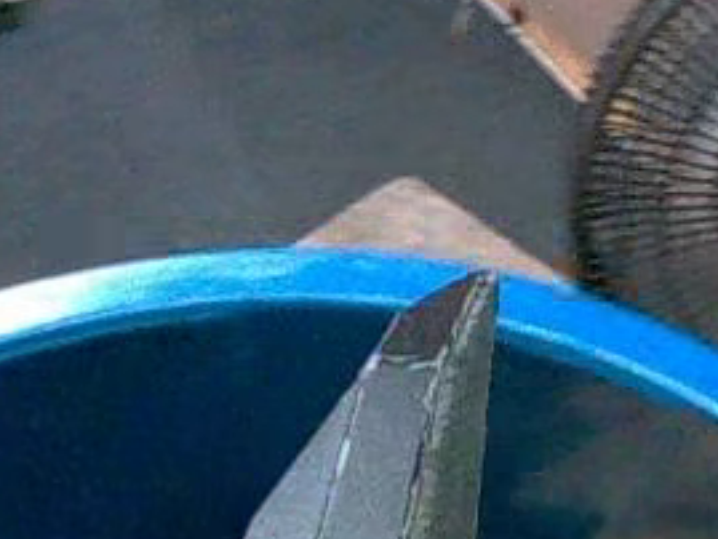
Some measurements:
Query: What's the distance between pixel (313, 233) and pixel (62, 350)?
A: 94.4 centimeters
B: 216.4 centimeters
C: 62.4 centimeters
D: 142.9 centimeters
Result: A
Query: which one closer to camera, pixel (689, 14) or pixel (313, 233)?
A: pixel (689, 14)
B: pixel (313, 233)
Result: A
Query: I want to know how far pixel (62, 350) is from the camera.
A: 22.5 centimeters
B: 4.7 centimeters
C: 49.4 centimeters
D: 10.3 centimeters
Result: A
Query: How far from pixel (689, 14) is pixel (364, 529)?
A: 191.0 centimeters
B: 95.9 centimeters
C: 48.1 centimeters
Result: C
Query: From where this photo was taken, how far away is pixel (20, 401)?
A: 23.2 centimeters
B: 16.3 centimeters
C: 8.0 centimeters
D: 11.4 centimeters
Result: A
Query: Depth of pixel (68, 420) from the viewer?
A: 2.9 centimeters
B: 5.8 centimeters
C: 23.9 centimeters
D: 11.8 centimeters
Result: C
